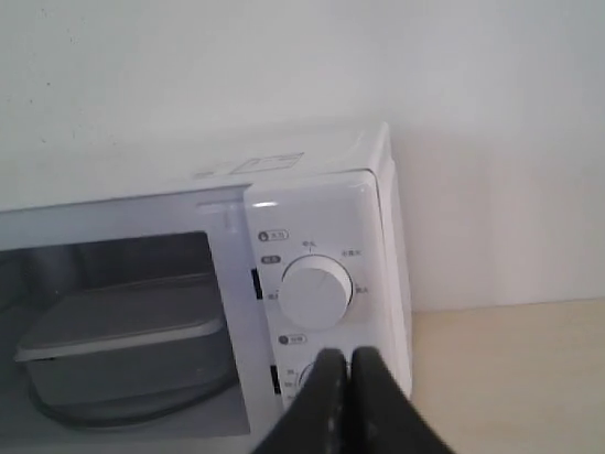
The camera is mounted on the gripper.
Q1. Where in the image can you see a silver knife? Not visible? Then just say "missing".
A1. missing

Q2. Depth of the dials at pixel x=316, y=291 from the viewer? (in cm) Number only. Not visible? Then just say "missing".
A2. 33.5

